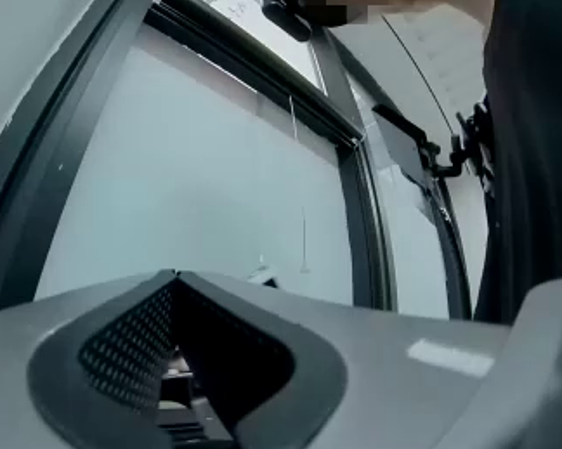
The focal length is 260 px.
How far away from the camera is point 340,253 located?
81.9cm

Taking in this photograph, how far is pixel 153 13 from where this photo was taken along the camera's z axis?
0.373 metres

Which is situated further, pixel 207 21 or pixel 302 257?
pixel 302 257

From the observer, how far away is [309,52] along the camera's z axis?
1.162m

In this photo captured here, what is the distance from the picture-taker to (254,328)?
8.0 centimetres

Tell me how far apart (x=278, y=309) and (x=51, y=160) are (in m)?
0.276

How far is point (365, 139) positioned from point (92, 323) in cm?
100.2

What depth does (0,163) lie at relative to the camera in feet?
0.490

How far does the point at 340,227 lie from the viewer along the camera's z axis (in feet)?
2.785

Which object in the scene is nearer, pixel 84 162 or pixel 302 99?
pixel 84 162

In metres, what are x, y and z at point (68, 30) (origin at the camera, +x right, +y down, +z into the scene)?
(-0.263, -0.250, 0.199)

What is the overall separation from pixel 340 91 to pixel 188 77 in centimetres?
74.6

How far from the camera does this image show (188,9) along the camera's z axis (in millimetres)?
401

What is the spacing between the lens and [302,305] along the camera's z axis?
0.094 m

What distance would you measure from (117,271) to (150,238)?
0.072 meters

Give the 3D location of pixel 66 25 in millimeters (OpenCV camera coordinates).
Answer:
(-258, -251, 190)

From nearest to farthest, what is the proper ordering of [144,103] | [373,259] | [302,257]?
[144,103], [302,257], [373,259]

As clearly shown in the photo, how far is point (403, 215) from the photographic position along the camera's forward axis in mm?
1506

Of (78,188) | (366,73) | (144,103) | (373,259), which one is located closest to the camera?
(78,188)

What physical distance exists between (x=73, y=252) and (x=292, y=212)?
0.494 meters

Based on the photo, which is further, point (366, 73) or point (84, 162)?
point (366, 73)

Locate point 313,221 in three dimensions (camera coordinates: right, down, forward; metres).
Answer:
(0.084, -0.008, 0.735)

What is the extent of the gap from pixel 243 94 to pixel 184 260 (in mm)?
444
